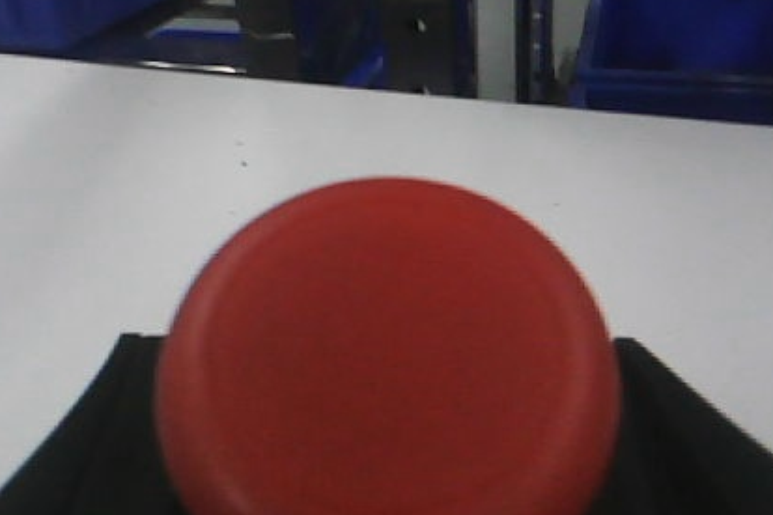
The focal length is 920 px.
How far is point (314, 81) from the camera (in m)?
0.613
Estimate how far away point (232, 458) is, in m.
0.075
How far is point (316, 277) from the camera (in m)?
0.089
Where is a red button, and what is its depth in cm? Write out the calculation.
Pixel: (389, 392)
Edge pixels: (157, 394), (617, 394)
Span in the image = 617 - 157 = 460 px
Real span ≈ 4.2 cm
Distance = focal length · real span / span in the image = 920 · 4.2 / 460 = 8.4 cm
